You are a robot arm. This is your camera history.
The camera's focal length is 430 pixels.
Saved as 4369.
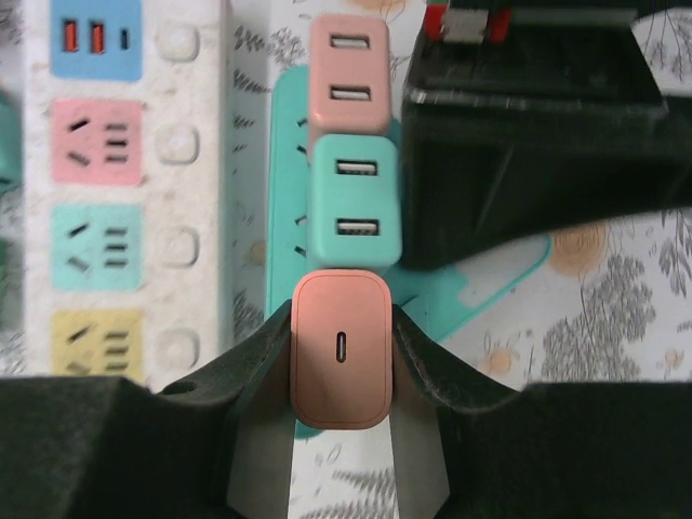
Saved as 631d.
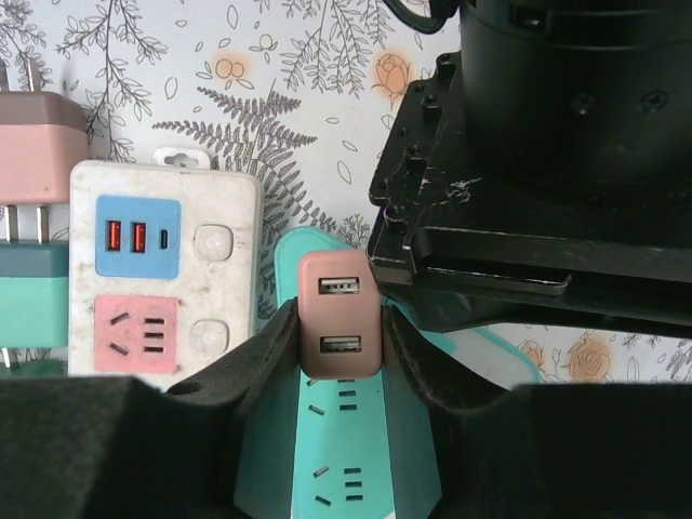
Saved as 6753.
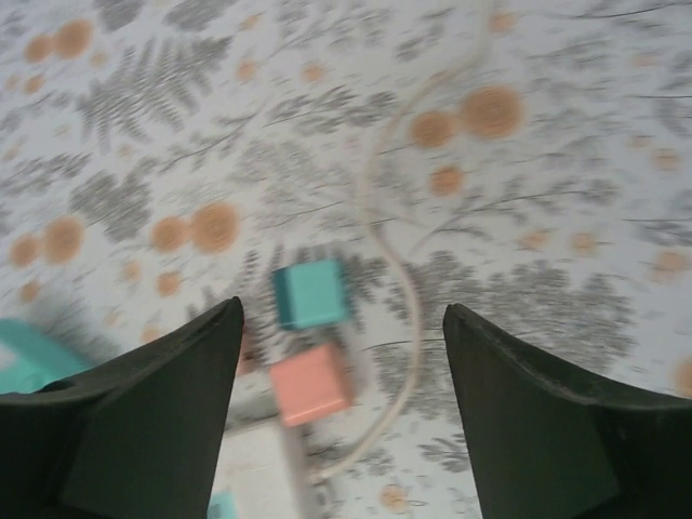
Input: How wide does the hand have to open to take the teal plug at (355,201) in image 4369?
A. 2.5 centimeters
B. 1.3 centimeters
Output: A
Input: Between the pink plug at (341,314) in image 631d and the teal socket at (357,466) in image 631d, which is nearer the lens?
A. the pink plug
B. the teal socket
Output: A
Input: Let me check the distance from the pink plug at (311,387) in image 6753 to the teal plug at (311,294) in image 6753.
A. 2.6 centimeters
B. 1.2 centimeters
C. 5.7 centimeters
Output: C
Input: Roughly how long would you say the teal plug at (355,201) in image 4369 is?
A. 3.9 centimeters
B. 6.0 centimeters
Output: A
